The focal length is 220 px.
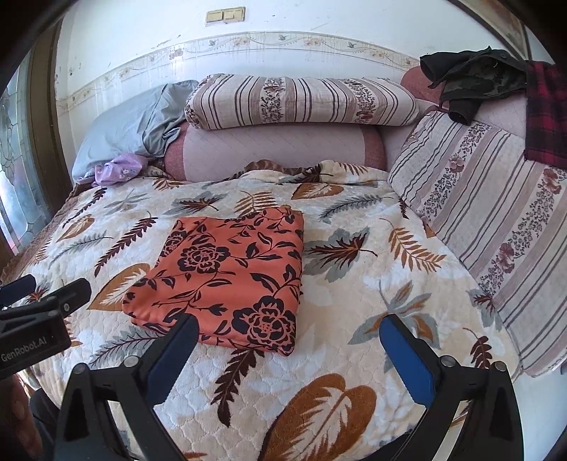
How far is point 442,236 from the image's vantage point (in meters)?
0.419

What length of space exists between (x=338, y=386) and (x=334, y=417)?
1.53 inches

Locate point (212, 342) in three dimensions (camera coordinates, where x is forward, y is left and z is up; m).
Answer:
(0.228, 0.088, -0.109)

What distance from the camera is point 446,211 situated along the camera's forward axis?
0.411m

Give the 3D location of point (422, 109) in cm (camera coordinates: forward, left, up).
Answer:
(46.6, -41.5, 42.6)

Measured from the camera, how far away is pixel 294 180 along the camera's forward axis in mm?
586

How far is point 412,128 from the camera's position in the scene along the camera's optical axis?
53.9cm

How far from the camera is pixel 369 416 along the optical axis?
0.573 feet

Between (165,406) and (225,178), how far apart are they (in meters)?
0.616

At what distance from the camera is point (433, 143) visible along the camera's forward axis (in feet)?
1.438

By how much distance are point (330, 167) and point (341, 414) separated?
1.854ft

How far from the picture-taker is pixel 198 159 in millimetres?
612

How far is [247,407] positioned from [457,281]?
0.410 meters

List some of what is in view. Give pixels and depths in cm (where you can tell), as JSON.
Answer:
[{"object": "pink bolster", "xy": [280, 149], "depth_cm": 59.4}, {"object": "striped cushion", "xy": [496, 213]}, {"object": "plaid cloth", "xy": [546, 110]}]

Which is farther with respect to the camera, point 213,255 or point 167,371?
point 213,255

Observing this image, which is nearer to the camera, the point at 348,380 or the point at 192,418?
the point at 192,418

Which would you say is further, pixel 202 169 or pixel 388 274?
pixel 202 169

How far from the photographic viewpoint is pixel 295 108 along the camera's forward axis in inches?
19.35
